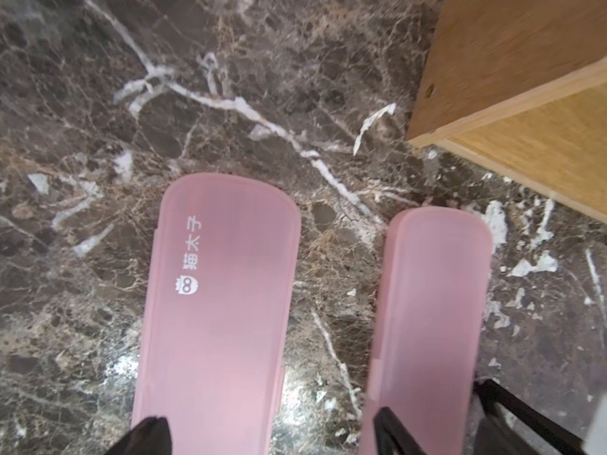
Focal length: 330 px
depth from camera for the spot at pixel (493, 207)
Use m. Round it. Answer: Its depth is about 0.24 meters.
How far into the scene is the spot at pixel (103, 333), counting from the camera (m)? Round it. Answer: Estimated at 0.18 meters.
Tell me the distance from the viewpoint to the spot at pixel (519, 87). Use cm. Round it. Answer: Around 13 centimeters.
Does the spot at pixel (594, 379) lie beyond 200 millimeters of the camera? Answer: Yes
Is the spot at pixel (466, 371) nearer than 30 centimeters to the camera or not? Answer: Yes
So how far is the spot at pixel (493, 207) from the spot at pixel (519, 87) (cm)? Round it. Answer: About 12 centimeters.
